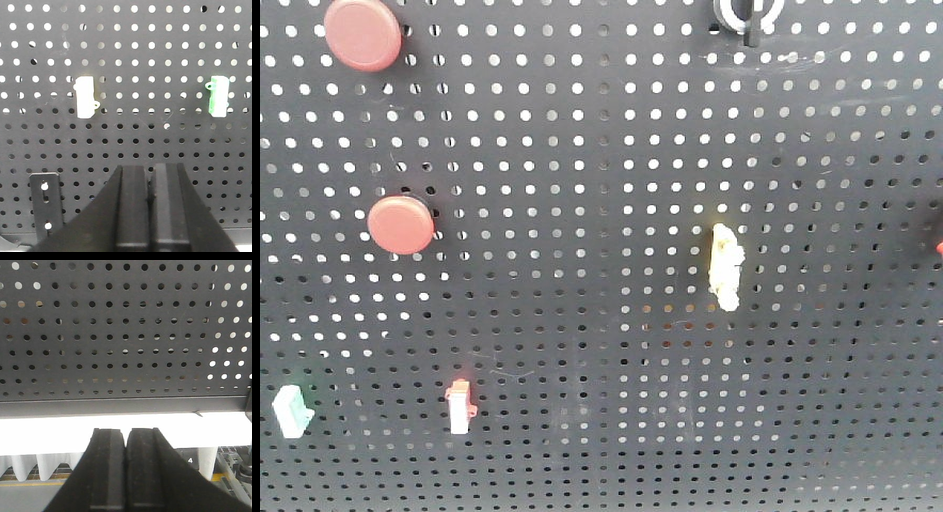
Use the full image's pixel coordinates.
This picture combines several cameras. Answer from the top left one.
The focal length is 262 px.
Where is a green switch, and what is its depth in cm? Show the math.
Pixel: (217, 96)
Endpoints: (217, 76), (217, 117)
Span in pixels = 117 − 76 = 41 px
Actual span ≈ 3.9 cm
Distance from the camera = focal length × actual span / span in pixels = 262 × 3.9 / 41 = 24.9 cm
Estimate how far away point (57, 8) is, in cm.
23.7
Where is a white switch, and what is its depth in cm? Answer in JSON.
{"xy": [84, 96], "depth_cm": 24.1}
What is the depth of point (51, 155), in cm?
26.8
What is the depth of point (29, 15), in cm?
23.8
